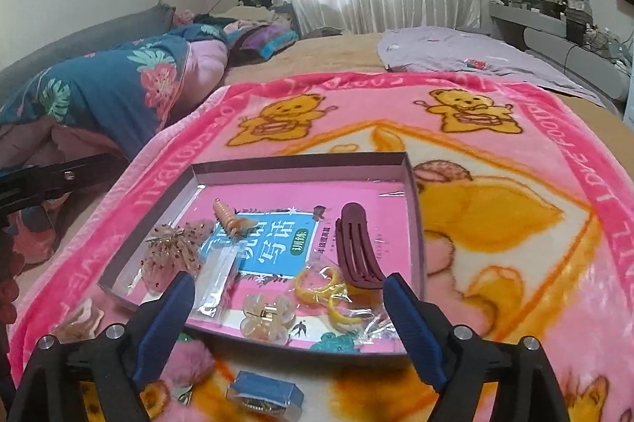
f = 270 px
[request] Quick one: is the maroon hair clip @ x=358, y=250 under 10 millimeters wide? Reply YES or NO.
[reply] NO
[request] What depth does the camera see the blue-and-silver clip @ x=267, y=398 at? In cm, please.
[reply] 13.5 centimeters
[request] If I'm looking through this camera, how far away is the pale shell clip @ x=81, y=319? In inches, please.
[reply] 8.4 inches
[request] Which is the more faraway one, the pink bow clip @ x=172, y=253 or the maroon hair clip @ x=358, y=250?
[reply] the pink bow clip
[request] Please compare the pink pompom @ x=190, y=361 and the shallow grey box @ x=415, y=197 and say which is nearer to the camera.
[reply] the pink pompom
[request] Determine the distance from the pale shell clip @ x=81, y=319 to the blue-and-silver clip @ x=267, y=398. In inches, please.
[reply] 9.0 inches
